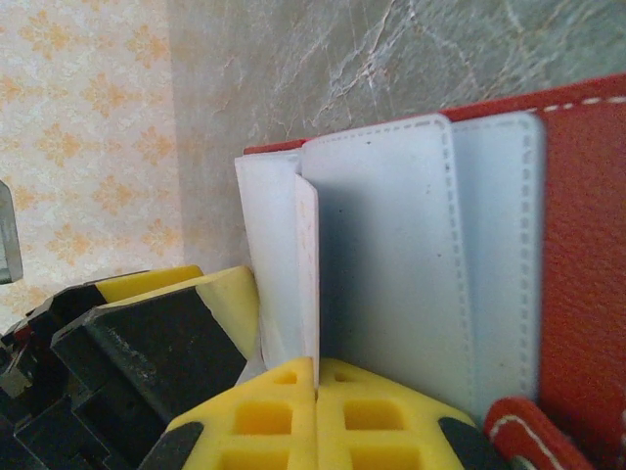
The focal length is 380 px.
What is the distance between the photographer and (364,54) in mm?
95

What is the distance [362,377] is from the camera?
79 mm

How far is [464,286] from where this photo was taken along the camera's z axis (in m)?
0.067

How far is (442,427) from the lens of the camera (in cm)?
6.1

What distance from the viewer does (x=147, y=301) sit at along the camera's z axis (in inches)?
5.11

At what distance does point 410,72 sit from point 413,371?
0.205ft

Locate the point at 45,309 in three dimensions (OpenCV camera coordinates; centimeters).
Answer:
(-12.6, 3.6, 17.6)

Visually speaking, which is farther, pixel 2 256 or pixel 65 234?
pixel 65 234

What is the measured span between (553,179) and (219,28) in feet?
0.799

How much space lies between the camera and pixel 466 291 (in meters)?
0.067

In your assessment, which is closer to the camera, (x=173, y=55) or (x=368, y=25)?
(x=368, y=25)

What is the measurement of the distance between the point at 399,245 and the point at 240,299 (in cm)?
9.2

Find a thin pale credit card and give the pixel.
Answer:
(307, 264)

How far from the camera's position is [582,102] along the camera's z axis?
47 mm

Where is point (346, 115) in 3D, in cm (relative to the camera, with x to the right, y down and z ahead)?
(0.8, -3.2, 10.5)

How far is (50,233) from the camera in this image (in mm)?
545

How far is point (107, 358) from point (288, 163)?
8.7 centimetres
